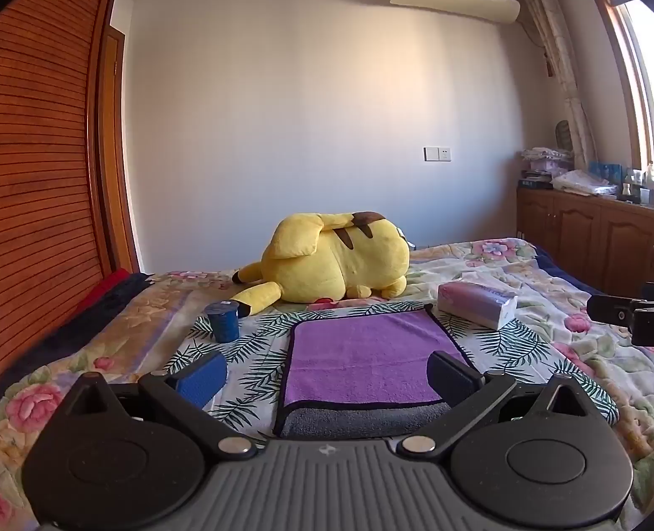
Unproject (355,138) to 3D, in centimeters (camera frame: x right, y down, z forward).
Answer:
(16.1, -71.5, 165.7)

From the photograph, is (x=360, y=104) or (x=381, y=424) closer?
(x=381, y=424)

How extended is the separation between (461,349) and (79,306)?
0.897m

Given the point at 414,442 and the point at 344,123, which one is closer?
the point at 414,442

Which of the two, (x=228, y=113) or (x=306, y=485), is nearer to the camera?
(x=306, y=485)

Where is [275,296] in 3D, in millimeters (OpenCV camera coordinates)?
(-121, 72, 728)

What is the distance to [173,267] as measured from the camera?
1807 mm

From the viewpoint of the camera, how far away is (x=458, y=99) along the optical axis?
1.599 metres

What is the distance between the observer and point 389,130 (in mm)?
1648

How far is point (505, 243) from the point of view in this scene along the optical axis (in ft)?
3.467

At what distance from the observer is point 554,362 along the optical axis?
0.390m

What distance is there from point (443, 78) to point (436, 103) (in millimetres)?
186

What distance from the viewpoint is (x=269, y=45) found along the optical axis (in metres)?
1.477

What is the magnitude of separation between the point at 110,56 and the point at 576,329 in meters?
2.487

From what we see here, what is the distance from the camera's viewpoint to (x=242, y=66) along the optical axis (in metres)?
1.505

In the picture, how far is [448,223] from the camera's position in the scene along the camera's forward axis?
1.798 metres

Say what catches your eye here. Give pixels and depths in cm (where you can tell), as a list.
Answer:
- blue cup (223, 321): 54.6 cm
- yellow plush toy (334, 259): 77.0 cm
- leaf-print cloth (259, 338): 56.9 cm
- tissue pack (476, 303): 54.9 cm
- wooden wardrobe (41, 179)
- purple towel (363, 360): 47.1 cm

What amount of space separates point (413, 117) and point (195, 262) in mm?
1573
